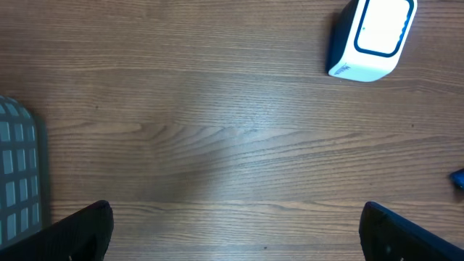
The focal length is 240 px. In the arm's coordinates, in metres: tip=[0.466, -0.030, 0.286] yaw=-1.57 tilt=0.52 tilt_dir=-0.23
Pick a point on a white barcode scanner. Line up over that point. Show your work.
White barcode scanner: at (373, 26)
Going straight down, the gripper lands at: (209, 160)
Offset right in the picture ≈ 0.231 m
Offset up in the picture ≈ 0.200 m
Picture right, in the arm's axes = (cos(yaw), sin(yaw)) = (cos(-1.57), sin(-1.57)) = (0.001, -1.000)
Picture up, in the arm's axes = (-sin(yaw), cos(yaw)) = (1.000, 0.001)
Move = offset right * picture right + offset up * picture up = 0.231 * (0.001, -1.000) + 0.200 * (1.000, 0.001) = (0.200, -0.231) m
Target = tip + move = (0.466, -0.030) + (0.200, -0.231) = (0.666, -0.261) m
Length of the move = sqrt(0.200^2 + (-0.231)^2) = 0.306 m
Lined up already (within 0.02 m)? 0.306 >= 0.02, so no
